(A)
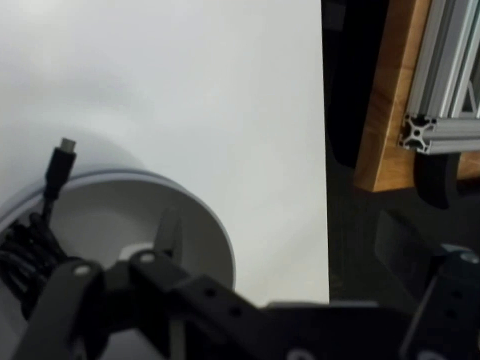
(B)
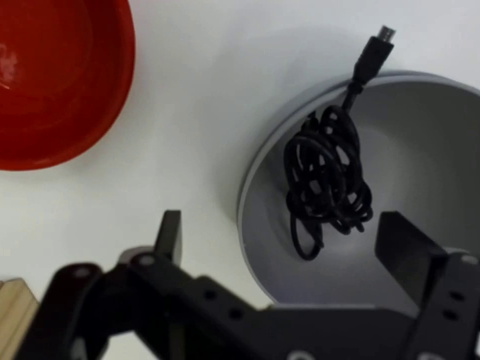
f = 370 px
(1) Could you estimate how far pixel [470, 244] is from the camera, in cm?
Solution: 25.3
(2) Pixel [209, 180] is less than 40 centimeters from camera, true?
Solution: Yes.
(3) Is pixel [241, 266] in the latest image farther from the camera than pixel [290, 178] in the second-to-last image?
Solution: No.
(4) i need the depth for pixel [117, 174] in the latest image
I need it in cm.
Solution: 28.8
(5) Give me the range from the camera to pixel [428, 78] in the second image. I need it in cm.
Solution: 19.4
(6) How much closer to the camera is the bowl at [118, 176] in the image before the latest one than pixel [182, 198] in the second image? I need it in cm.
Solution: 9.9
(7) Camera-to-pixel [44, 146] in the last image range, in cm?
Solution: 23.2
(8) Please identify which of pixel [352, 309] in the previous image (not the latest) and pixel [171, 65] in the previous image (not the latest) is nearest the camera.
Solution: pixel [352, 309] in the previous image (not the latest)
